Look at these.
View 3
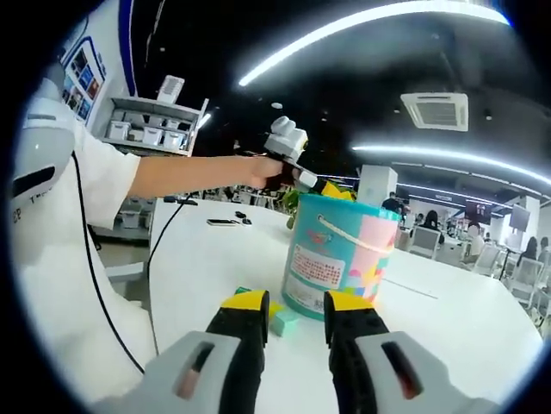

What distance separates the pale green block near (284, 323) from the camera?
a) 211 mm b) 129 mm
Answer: a)
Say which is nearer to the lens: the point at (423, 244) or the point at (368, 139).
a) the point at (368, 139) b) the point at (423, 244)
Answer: b)
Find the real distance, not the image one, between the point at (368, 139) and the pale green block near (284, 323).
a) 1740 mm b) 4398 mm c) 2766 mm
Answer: b)
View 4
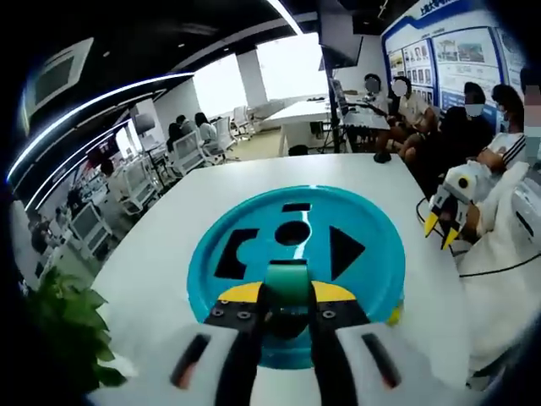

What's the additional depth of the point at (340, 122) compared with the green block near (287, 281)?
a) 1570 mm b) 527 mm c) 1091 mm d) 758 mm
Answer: d)
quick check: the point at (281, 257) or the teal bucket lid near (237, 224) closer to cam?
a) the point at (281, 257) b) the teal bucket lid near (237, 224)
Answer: a)
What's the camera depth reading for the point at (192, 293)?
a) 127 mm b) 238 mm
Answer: a)
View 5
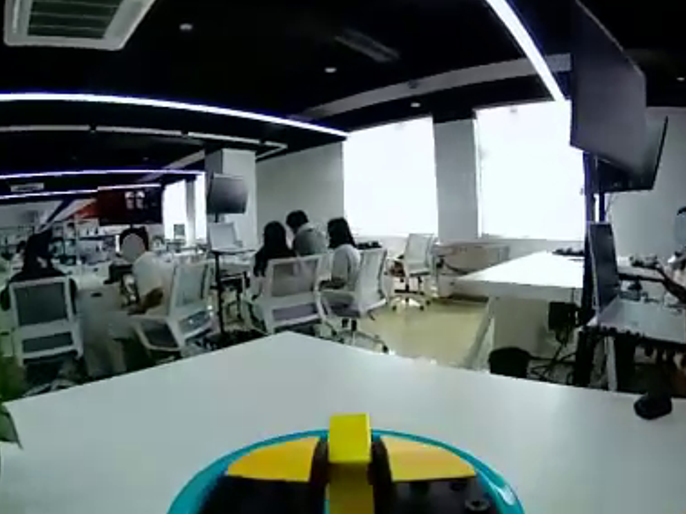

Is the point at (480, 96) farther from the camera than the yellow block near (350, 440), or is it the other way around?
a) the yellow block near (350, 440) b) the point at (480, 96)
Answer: b)
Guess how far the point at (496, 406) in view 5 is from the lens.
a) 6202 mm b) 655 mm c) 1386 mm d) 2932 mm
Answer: b)
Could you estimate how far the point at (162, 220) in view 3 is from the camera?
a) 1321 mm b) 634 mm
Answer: b)
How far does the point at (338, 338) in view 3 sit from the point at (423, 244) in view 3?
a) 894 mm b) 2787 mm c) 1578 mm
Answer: b)
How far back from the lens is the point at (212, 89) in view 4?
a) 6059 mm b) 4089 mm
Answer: b)
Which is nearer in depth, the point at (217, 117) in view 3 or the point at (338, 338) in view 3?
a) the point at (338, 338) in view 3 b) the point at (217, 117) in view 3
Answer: a)
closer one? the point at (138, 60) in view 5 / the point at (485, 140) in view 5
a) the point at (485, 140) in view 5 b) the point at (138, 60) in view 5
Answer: b)
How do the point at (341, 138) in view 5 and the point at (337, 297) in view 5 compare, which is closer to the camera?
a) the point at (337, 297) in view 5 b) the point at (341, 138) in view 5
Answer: a)
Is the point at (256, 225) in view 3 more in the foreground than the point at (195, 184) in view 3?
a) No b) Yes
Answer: a)
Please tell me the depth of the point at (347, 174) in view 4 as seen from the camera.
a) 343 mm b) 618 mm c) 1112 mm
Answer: b)
